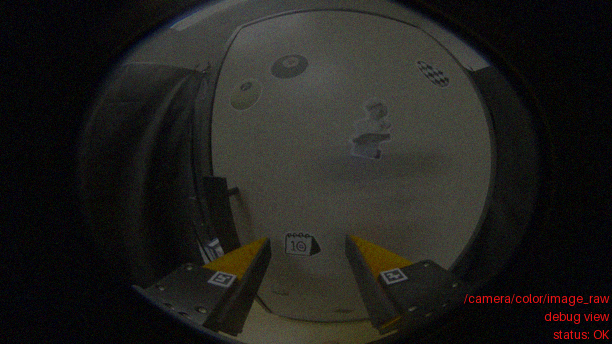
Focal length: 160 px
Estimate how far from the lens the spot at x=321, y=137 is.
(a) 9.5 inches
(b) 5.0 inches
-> (b)
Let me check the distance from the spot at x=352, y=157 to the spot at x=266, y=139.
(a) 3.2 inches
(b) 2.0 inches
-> (a)
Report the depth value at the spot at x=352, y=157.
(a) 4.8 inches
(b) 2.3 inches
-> (a)
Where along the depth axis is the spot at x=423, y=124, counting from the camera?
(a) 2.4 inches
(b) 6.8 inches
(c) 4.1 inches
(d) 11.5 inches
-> (c)
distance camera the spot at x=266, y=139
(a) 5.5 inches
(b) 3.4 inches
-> (a)
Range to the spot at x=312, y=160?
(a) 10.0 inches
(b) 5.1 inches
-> (b)
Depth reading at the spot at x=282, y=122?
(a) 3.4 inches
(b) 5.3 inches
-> (b)
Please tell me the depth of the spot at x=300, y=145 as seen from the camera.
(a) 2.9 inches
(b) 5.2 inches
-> (b)
